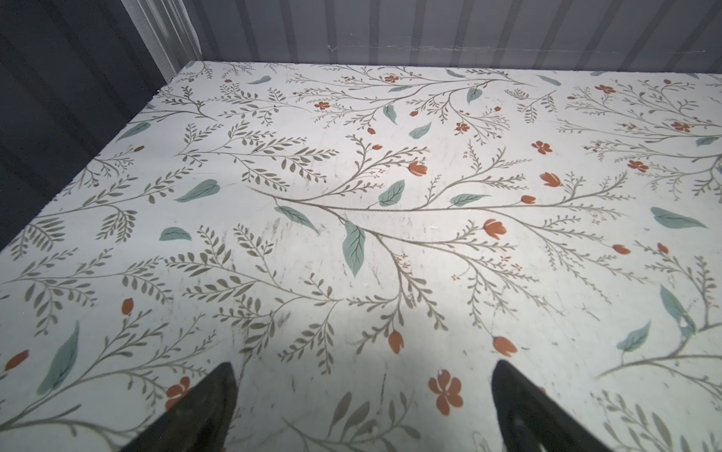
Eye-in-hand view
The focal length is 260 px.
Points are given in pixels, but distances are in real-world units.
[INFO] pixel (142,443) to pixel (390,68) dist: 0.359 meters
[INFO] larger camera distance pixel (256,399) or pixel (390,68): pixel (390,68)
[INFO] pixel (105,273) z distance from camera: 0.164 meters
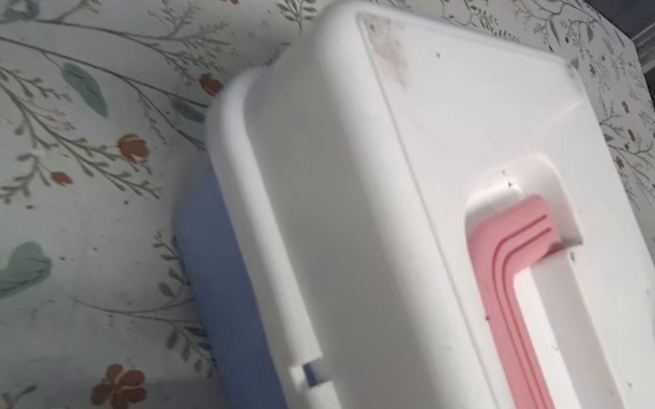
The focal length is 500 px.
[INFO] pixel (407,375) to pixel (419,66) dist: 0.081 meters
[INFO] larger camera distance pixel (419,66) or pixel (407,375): pixel (419,66)
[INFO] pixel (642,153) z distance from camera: 0.575 meters
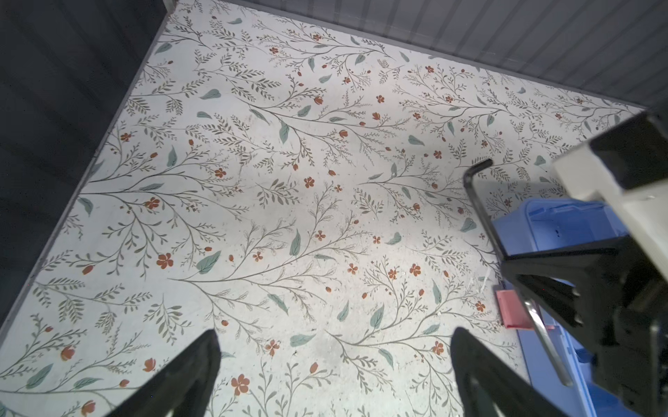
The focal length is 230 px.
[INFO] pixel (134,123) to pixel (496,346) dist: 0.592 meters
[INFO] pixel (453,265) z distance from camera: 0.351 meters
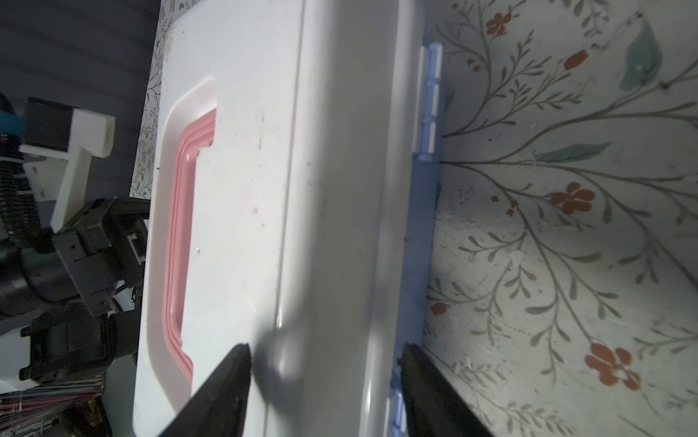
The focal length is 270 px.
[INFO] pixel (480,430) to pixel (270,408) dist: 0.057 meters
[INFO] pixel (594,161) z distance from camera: 0.145 meters
